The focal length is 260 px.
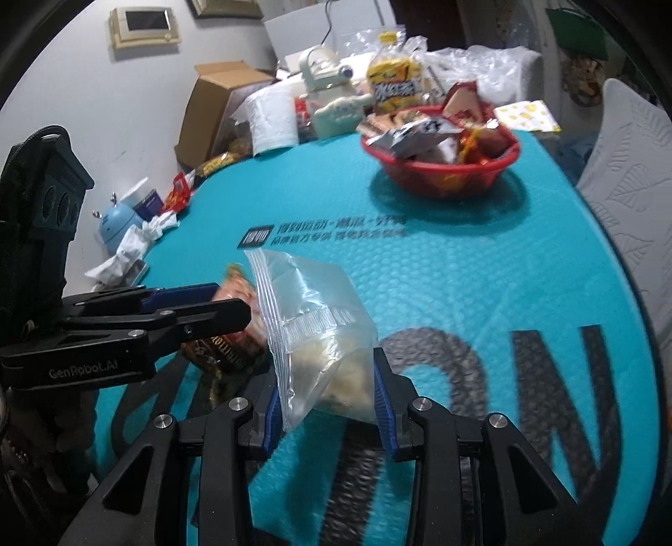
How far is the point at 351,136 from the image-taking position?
0.365 m

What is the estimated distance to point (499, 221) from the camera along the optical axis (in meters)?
0.201

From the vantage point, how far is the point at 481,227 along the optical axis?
20.3cm

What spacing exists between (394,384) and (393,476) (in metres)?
0.070

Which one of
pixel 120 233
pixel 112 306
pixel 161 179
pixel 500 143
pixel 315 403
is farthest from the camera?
pixel 161 179

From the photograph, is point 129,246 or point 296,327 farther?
point 129,246

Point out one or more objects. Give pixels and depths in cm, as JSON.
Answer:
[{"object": "teal mat", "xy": [483, 269], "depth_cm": 17.6}, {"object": "cardboard box", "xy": [210, 114], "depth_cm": 41.5}, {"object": "yellow snack bag", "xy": [393, 84], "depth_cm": 30.6}, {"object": "white kettle", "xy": [332, 101], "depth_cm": 34.0}, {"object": "red basket", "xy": [441, 177], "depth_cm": 19.9}, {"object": "paper roll", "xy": [273, 122], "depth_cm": 38.0}]

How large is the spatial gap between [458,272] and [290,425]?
16.0 cm

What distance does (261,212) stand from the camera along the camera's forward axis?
0.315 metres

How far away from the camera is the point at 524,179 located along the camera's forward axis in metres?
0.226

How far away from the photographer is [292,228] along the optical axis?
273 millimetres

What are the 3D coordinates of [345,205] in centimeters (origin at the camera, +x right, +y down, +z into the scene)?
(1.6, -9.1, 27.6)

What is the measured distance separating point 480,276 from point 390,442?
6.01 inches

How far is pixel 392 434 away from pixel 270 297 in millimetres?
72

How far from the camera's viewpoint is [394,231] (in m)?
0.228

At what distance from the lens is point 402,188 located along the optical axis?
264 millimetres

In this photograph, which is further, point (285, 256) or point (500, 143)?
point (500, 143)

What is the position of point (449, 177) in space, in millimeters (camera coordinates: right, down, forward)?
(104, -96, 195)
